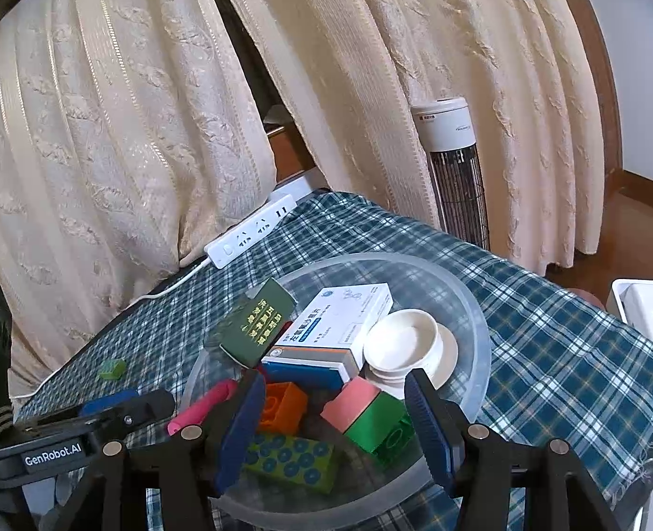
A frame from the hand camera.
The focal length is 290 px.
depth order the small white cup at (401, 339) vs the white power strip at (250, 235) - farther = The white power strip
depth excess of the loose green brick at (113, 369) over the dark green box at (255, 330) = 5.2 inches
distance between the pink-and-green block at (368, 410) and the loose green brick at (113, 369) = 15.8 inches
